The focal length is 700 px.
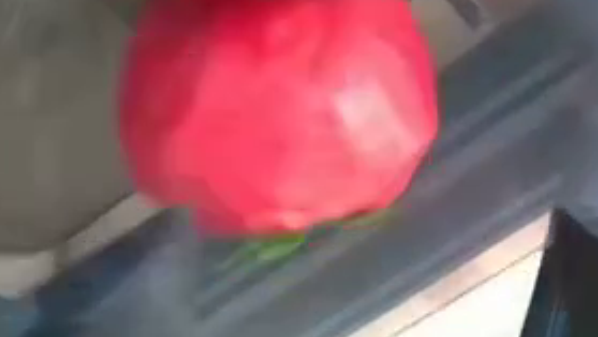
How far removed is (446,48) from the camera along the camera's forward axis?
20.4 cm

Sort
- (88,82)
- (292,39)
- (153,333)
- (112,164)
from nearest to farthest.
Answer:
(153,333) → (292,39) → (88,82) → (112,164)

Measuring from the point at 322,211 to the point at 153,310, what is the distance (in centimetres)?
4.3

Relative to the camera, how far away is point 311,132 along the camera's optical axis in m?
0.11

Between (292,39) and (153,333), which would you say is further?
(292,39)

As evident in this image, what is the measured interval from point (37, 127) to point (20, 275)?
0.214 ft

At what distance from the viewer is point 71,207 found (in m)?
0.22

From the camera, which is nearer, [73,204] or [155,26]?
[155,26]

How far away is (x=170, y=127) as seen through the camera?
4.56 inches

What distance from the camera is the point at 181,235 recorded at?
96 millimetres

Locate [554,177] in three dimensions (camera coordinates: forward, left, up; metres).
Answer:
(0.164, -0.060, -0.002)

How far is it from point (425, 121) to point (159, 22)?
0.164ft

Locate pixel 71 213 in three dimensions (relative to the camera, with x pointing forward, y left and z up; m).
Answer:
(0.220, 0.070, -0.014)

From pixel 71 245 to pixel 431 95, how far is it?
14.8 centimetres

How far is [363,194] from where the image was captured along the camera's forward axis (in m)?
0.12

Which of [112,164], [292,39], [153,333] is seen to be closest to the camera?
[153,333]

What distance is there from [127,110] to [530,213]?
0.10 meters

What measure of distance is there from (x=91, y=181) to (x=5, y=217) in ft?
0.09

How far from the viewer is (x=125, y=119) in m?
0.12

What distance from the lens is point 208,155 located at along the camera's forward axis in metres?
0.12

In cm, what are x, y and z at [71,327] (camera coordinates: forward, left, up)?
(6.8, 2.2, -1.5)

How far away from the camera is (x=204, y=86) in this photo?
11.2 centimetres
